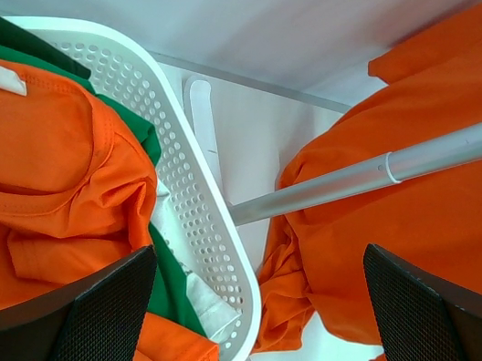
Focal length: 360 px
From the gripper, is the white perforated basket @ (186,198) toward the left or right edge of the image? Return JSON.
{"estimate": "left"}
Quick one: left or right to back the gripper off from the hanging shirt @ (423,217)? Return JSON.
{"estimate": "left"}
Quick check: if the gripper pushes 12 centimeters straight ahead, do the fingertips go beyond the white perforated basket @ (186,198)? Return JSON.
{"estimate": false}
